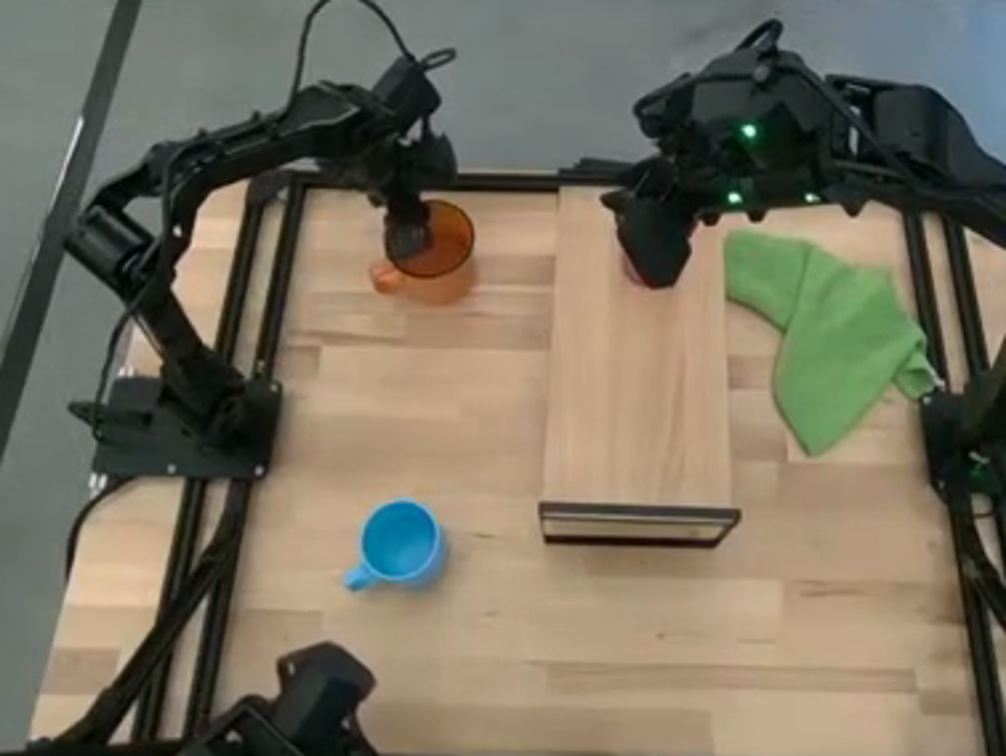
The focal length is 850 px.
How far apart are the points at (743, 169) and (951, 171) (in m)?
0.14
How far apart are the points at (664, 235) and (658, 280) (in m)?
0.04
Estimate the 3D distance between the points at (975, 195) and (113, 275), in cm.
66.7
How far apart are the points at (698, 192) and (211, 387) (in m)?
0.58
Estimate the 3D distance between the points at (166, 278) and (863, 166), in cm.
58.6
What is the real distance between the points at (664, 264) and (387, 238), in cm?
46.9
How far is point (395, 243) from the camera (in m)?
0.99
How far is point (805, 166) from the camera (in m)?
0.58
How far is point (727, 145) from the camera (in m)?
0.63
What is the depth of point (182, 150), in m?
0.73
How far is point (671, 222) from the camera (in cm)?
63.3
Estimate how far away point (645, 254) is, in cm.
62.3
